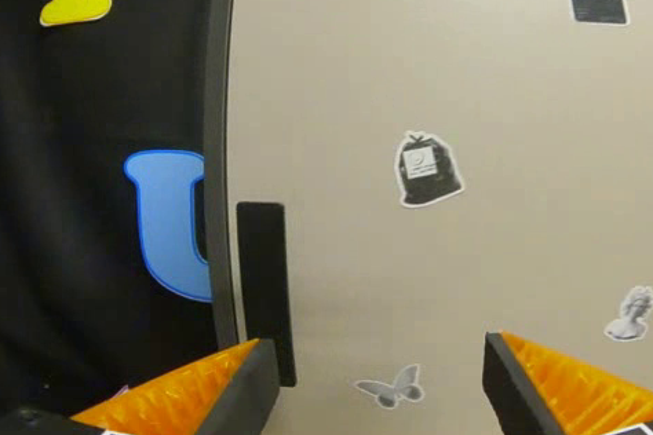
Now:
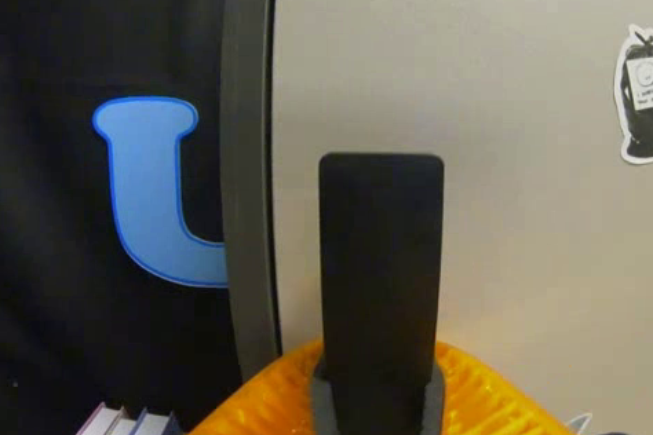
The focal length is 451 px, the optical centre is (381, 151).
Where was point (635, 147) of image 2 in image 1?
[409, 199]
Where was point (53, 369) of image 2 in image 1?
[82, 371]
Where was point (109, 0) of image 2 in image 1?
[134, 69]
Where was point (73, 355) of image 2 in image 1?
[101, 359]
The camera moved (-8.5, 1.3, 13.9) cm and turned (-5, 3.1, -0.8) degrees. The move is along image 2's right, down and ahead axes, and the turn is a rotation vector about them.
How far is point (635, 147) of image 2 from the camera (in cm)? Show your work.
Match in image 1: (409, 199)
Lens distortion: too large to triangulate
Depth by eye: about 14.0 cm
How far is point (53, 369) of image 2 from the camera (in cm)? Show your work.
Match in image 1: (82, 371)
Lens distortion: too large to triangulate
Depth by eye: about 55.7 cm
